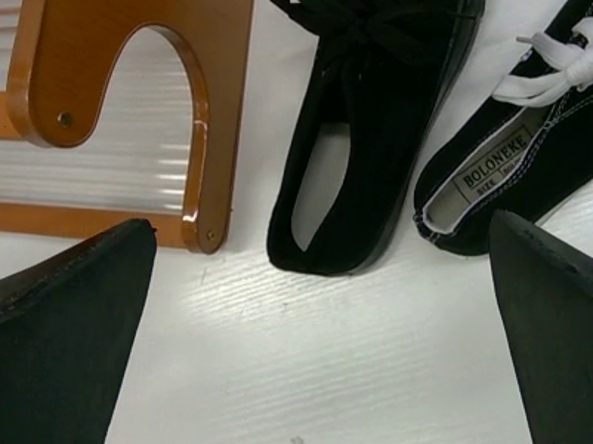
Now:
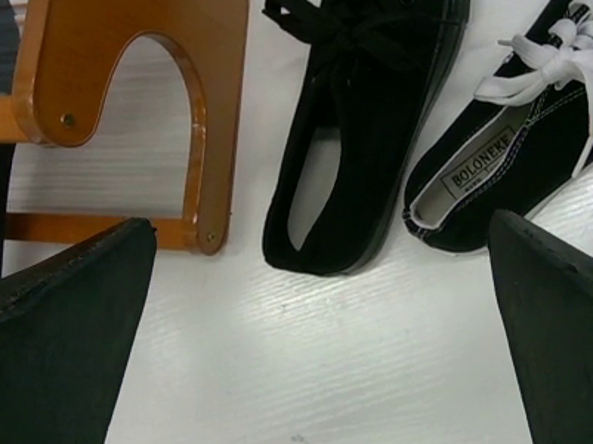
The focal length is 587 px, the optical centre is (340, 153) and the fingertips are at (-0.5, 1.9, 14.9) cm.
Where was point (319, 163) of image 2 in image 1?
[325, 160]
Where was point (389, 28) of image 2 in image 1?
[403, 21]
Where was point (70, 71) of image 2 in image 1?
[68, 67]
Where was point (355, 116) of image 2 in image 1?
[365, 112]
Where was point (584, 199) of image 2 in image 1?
out of view
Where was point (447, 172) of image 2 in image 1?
[459, 173]
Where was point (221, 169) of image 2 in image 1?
[222, 165]
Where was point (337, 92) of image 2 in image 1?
[348, 87]
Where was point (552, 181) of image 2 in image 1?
[567, 185]
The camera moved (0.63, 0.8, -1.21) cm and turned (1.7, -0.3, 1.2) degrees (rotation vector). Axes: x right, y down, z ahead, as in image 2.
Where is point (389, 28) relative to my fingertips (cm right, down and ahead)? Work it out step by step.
Same point in image 1: (403, 21)
Lens distortion: small
Without the rotation = (403, 21) rotated by (-1.7, 0.3, -1.2) degrees = (403, 38)
Disparity in x = 403 - 389 = 14 px
Pixels from centre = 403 - 340 = 63 px
Depth = (focal length * move right - pixels from centre * move ahead) / disparity = (587 * 0.63 - 63 * (-1.21)) / 14 = (369.81 - (-76.23)) / 14 = 446.04 / 14 = 31.9 cm
Right of the camera = (x - centre x) * depth / focal length = (389 - 340) * 31.9 / 587 = 2.7 cm
Down from the camera = (y - centre y) * depth / focal length = (28 - 153) * 31.9 / 587 = -6.8 cm
Offset = (right, down, depth) - fingertips = (2.7, -6.8, 31.9) - (-0.5, 1.9, 14.9) = (3.2, -8.7, 17.0) cm
If I closed now, would that point be between the fingertips? no
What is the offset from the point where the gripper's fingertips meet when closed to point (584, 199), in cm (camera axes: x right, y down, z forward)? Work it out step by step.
Same point in image 1: out of view, so can't triangulate
Estimated depth: about 32.4 cm
Right of the camera = (x - centre x) * depth / focal length = (584 - 340) * 32.4 / 587 = 13.5 cm
Down from the camera = (y - centre y) * depth / focal length = (199 - 153) * 32.4 / 587 = 2.5 cm
Offset = (right, down, depth) - fingertips = (13.5, 2.5, 32.4) - (-0.5, 1.9, 14.9) = (14.0, 0.6, 17.5) cm
If I closed now, would that point be between the fingertips? no
